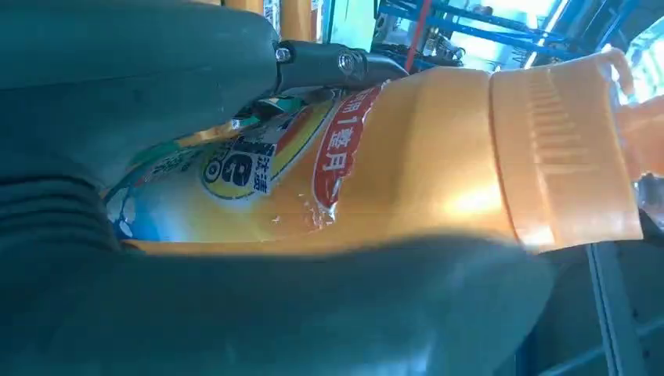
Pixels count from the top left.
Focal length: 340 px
Please compute the straight-line distance between point <326, 33> and point <344, 35>.
Options: 0.221 meters | 0.331 meters | 0.148 meters
=> 0.148 meters
Point <326, 33>: more than 0.38 meters from the lens or not?
Options: Yes | No
=> Yes
In this picture, how far from the camera is point <344, 35>?
Options: 0.509 meters | 0.944 meters
=> 0.944 meters
